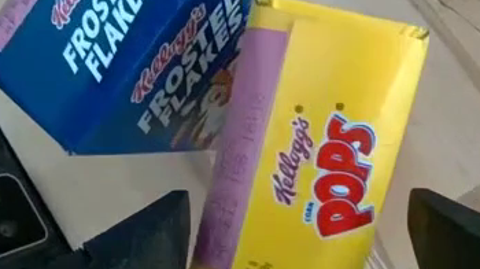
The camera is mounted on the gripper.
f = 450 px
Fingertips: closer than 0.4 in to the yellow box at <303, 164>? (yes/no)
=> No.
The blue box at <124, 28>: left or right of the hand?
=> Left.
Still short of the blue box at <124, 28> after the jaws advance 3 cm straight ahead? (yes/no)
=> No.
